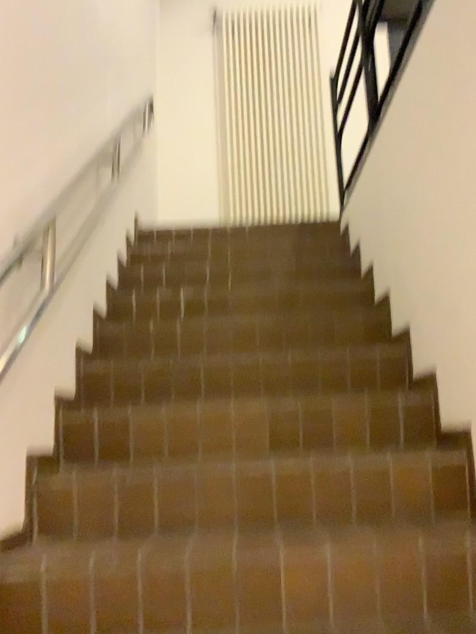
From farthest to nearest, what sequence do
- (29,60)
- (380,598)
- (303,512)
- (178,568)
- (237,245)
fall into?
(237,245) > (29,60) > (303,512) > (178,568) > (380,598)

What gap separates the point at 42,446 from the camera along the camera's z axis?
2.07 metres

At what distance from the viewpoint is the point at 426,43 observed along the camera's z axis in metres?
2.15

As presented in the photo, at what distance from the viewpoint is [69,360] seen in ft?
8.14

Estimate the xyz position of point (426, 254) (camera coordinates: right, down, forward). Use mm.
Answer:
(596, -197, 2214)

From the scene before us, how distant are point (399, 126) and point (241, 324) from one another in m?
1.12

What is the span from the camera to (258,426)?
7.43ft

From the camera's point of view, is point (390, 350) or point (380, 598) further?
point (390, 350)

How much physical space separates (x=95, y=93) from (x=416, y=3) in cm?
142

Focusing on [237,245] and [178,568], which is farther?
[237,245]

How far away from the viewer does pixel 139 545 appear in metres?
1.77

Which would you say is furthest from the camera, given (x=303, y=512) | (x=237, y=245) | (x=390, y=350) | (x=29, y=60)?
(x=237, y=245)

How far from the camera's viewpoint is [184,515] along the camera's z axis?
1859mm

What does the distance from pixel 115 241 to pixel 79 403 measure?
1.53 meters

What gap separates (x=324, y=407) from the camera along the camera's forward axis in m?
2.37

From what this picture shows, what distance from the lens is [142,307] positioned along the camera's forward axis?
11.2ft

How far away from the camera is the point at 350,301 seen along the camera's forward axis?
3319mm

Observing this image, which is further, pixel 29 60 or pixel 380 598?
pixel 29 60

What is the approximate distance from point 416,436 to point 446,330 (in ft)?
1.30

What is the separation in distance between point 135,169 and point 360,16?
192cm

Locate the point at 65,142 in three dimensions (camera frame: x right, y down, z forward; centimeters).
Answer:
(-60, -61, 250)

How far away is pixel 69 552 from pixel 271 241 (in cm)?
288

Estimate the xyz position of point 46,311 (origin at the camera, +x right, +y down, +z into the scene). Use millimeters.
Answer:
(-580, -18, 2170)
